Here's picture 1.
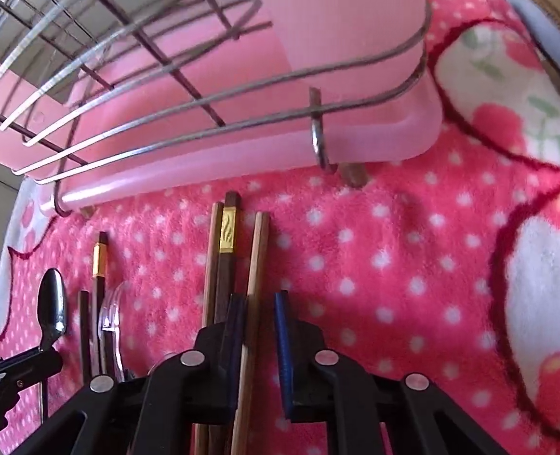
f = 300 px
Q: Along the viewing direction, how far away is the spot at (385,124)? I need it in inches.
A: 3.9 inches.
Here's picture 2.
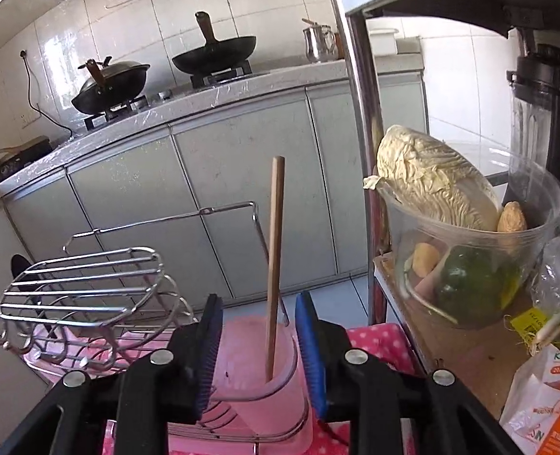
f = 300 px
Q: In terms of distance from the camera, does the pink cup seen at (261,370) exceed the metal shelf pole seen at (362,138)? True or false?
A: False.
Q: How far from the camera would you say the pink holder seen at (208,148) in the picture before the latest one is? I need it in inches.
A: 4.8 inches.
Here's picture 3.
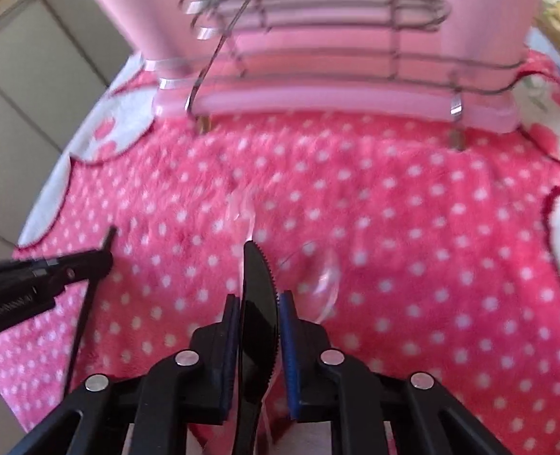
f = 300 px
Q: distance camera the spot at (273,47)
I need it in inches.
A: 7.4 inches.
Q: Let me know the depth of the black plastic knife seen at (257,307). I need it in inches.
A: 4.9 inches.
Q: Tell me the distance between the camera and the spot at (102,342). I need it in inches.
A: 6.1 inches.
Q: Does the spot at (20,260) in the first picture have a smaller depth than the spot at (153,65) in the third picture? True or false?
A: False.
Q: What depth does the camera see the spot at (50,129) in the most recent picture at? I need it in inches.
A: 28.4 inches.
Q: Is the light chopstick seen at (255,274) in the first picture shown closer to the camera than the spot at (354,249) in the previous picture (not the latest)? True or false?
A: True.
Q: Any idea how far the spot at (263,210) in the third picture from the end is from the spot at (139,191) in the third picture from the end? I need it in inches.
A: 2.6 inches.
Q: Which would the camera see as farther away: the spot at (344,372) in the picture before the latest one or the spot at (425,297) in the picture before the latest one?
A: The spot at (425,297) in the picture before the latest one.
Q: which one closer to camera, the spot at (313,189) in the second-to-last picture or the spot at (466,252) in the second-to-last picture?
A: The spot at (466,252) in the second-to-last picture.
